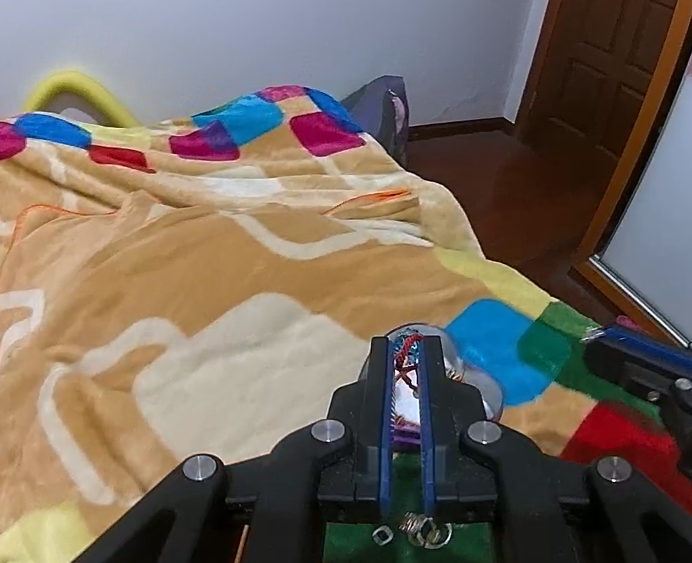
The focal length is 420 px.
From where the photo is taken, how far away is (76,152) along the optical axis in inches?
19.79

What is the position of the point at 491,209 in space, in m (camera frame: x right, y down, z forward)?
(0.562, -0.278, 1.540)

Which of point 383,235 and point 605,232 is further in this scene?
point 605,232

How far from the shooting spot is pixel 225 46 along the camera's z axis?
1194mm

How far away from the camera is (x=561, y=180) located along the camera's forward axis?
1.767 metres

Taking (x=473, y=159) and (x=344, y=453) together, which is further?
(x=473, y=159)

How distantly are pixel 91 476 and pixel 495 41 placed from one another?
7.018ft

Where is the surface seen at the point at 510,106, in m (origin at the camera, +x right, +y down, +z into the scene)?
(0.880, -0.953, 2.013)

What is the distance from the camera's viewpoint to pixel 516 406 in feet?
0.927

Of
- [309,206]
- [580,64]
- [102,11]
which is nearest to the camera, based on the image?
[309,206]

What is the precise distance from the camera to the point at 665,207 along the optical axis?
0.920 meters

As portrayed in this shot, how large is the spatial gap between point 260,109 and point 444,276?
503 mm

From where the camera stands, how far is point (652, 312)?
1.049 meters

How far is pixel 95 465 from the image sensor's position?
0.221 metres

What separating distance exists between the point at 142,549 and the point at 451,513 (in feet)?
0.185

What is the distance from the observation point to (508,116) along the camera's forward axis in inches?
80.75

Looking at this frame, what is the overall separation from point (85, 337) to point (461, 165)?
5.734 ft

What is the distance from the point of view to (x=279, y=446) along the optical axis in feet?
0.263

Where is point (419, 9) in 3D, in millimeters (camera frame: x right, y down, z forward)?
(264, -1086, 1402)

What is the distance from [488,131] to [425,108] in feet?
1.681

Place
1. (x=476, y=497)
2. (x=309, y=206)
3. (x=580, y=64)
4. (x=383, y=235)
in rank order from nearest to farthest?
(x=476, y=497)
(x=383, y=235)
(x=309, y=206)
(x=580, y=64)

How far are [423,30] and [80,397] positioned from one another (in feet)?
5.694

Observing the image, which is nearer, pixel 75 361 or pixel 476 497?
pixel 476 497
